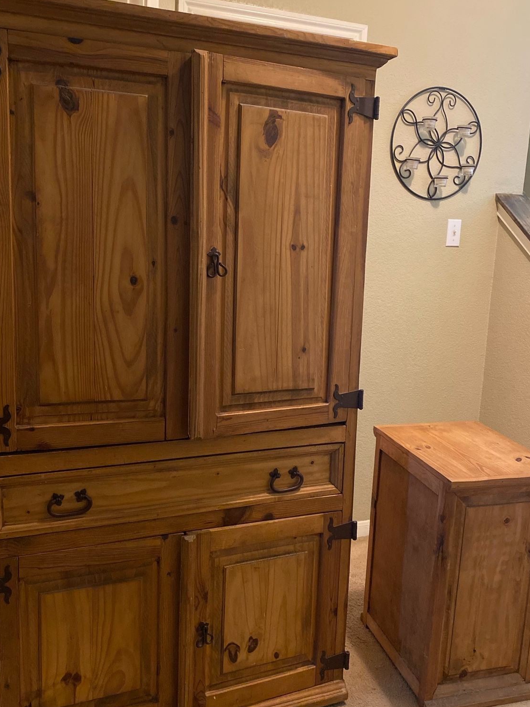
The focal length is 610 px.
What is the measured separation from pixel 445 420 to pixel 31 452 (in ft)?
6.47

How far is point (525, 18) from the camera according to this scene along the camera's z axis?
2580mm

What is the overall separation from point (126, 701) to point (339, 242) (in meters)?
1.30

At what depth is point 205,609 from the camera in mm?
1580

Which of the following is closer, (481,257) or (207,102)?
(207,102)

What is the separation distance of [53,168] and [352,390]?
36.0 inches

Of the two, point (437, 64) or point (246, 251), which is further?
point (437, 64)

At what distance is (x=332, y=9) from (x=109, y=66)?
1351 millimetres

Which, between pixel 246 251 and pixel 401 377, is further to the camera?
pixel 401 377

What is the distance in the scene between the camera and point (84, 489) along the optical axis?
1.45 m

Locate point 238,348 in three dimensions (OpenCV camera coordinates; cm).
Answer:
(-6, -1, 150)

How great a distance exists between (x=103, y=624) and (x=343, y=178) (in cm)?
126

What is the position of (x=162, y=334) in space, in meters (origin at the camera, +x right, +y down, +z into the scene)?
(-0.24, -0.05, 1.45)

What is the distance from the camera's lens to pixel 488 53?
255cm

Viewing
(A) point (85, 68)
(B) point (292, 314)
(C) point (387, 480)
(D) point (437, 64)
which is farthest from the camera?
(D) point (437, 64)

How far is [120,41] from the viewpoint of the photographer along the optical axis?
130 centimetres

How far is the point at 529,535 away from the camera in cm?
180

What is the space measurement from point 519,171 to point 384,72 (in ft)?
2.56

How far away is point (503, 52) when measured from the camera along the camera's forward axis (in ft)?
8.44

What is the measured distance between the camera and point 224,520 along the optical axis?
1577 mm

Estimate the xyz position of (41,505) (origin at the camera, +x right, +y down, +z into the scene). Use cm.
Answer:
(-52, 35, 142)

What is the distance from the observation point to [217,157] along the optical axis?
1.39 metres

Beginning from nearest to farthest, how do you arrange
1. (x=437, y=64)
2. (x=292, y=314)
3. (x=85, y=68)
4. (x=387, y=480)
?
1. (x=85, y=68)
2. (x=292, y=314)
3. (x=387, y=480)
4. (x=437, y=64)
